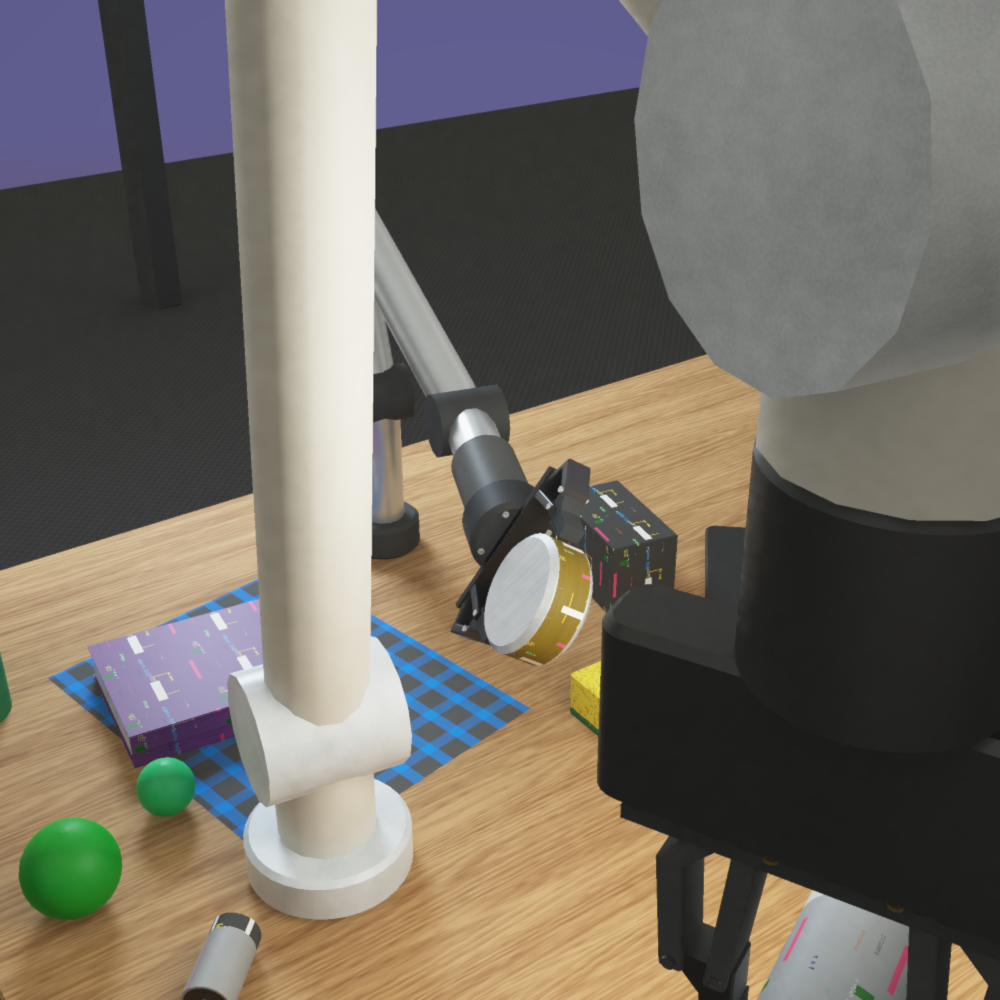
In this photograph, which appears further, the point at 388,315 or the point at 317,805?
the point at 388,315

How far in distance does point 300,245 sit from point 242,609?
0.594 meters

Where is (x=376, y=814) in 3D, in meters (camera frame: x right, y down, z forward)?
(-0.087, 0.223, 0.928)

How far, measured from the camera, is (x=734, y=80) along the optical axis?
24.8 cm

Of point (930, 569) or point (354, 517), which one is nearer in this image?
point (930, 569)

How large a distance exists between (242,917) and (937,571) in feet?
2.233

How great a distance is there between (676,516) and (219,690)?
53.4 centimetres

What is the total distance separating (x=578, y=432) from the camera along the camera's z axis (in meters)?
1.551

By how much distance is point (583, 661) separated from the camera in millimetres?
1148

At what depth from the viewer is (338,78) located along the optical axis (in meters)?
0.589

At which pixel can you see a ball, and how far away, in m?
(165, 787), 0.954 m

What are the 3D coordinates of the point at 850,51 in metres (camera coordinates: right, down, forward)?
(0.058, -0.075, 0.218)

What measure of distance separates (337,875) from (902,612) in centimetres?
66.8

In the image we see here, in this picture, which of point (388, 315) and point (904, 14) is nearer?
point (904, 14)

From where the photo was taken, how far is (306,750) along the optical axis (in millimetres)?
828

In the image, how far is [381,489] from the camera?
1274mm

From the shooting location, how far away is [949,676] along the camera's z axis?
287mm

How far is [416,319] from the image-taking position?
113.5 centimetres
